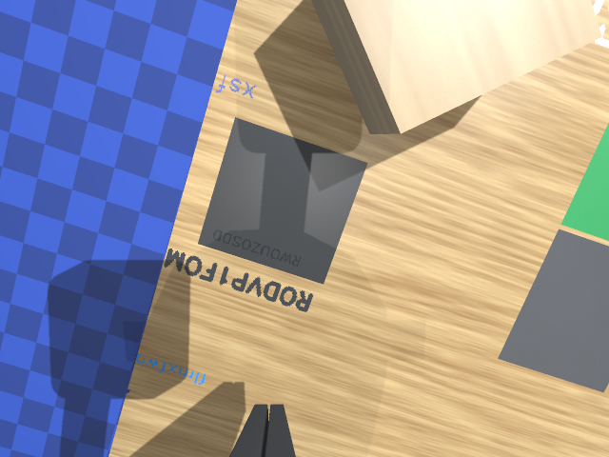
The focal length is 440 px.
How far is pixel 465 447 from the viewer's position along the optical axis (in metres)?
0.173

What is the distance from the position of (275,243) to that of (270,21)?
0.240 ft

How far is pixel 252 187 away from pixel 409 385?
96 millimetres

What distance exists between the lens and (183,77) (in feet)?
0.475

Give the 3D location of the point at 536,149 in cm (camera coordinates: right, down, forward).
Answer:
(7.9, -2.7, 14.9)

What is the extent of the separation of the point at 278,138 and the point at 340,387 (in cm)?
9.6

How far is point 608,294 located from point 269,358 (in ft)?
0.416

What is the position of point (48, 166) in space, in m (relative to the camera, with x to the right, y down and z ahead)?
(-0.088, -0.022, 0.151)

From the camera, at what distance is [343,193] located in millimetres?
152

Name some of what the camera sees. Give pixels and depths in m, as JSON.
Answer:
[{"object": "cube", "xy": [444, 50], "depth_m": 0.097}]

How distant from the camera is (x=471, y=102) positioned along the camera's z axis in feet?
0.477

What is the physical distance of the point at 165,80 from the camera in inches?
5.71

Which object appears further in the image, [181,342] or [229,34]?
[181,342]

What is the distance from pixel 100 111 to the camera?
0.147m

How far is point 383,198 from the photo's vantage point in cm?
15.2

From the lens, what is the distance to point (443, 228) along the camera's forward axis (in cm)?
15.4

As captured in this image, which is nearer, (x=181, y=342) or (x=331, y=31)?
(x=331, y=31)
